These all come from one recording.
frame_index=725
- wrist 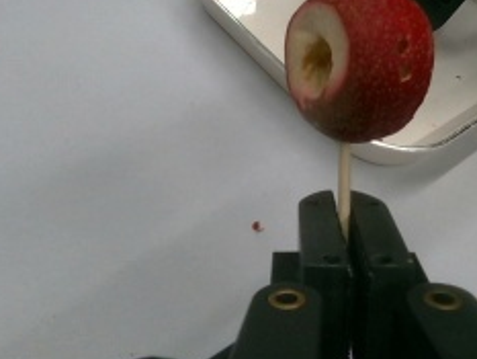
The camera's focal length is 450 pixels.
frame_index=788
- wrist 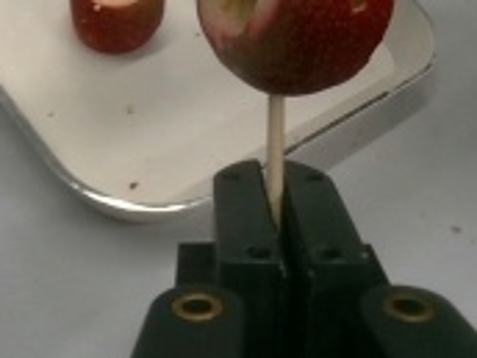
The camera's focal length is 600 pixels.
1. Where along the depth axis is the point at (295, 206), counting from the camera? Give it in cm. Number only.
8.8
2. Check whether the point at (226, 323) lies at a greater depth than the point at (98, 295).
no
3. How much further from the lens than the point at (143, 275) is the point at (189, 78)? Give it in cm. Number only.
4.0
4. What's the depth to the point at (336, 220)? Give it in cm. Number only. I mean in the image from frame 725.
8.9
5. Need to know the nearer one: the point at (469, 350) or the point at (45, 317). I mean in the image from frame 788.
point at (469, 350)
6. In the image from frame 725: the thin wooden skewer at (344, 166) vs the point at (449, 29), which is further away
point at (449, 29)
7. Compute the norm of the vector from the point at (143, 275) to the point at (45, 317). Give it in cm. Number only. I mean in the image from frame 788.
2.6
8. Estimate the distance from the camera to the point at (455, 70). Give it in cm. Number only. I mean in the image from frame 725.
20.3
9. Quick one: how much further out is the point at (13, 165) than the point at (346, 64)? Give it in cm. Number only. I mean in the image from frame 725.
9.0
